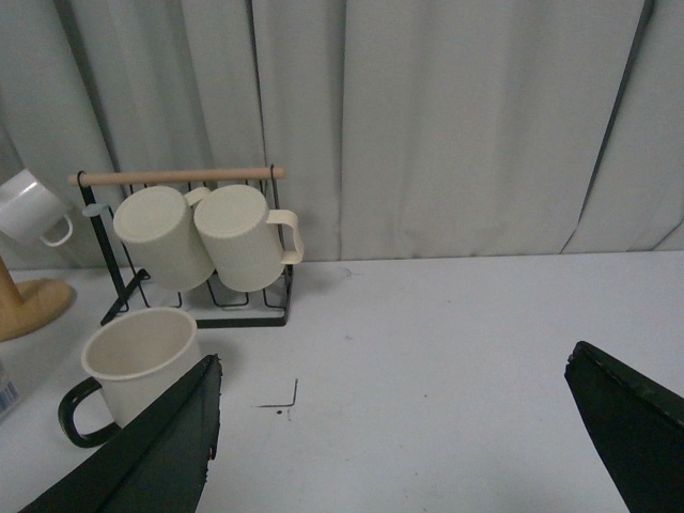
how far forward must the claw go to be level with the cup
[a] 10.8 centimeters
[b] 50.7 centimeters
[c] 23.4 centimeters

[c]

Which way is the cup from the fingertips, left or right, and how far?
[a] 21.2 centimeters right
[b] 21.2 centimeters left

[b]

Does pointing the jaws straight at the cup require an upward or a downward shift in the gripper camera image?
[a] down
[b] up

[a]

